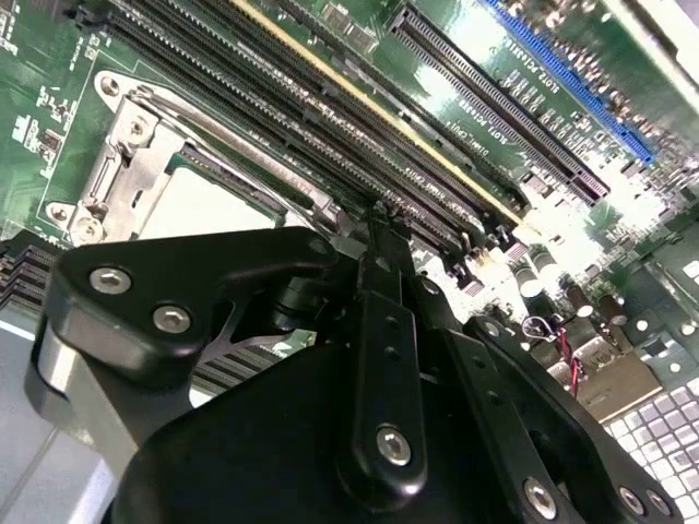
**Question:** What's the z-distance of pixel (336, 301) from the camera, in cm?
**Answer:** Around 11.2 cm.

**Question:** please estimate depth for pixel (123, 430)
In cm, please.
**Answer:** Around 6.4 cm.

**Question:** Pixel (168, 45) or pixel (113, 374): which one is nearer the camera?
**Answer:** Pixel (113, 374).

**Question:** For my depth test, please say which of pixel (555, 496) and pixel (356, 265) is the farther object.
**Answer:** Pixel (356, 265).

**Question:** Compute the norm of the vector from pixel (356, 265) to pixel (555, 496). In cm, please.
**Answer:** Around 7.3 cm.

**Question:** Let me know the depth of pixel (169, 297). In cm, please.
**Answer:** Around 7.5 cm.

